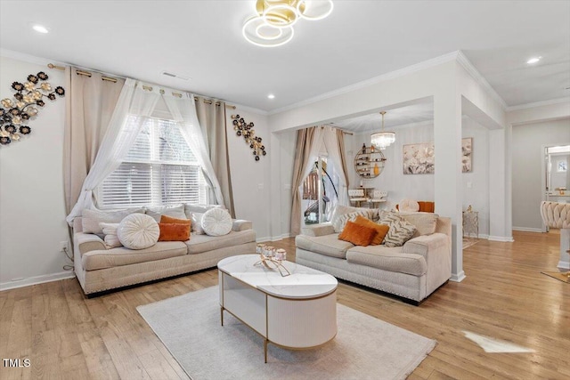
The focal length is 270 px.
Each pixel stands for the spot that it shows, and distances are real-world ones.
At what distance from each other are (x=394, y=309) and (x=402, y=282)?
11.2 inches

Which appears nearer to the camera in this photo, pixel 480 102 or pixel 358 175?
pixel 480 102

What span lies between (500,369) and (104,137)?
189 inches

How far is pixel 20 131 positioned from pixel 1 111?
0.26 metres

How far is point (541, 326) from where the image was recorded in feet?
7.47

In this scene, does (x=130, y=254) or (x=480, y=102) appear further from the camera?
(x=480, y=102)

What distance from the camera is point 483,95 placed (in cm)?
425

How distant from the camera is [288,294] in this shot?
1.79m

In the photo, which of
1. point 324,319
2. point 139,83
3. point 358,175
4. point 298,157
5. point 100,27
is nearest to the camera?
point 324,319

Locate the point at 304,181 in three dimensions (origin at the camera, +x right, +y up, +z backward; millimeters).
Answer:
(465, 195, -6551)

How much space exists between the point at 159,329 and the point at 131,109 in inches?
126

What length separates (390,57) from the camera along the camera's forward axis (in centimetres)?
334

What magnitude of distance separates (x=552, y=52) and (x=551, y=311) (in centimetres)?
299

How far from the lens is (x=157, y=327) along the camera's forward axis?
232cm

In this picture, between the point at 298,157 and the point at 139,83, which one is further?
the point at 298,157

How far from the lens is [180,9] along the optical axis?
96.2 inches

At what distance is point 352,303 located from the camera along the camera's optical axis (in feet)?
9.05

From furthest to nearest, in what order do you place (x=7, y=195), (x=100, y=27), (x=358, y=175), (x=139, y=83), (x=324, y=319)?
(x=358, y=175) > (x=139, y=83) > (x=7, y=195) > (x=100, y=27) > (x=324, y=319)

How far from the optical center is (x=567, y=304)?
2.66 metres

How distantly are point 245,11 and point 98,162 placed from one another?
281cm

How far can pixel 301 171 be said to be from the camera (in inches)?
250

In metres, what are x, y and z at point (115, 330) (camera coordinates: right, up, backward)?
(-1.43, -1.18, -2.27)

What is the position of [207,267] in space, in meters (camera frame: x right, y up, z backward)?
(-1.11, -1.10, -3.83)
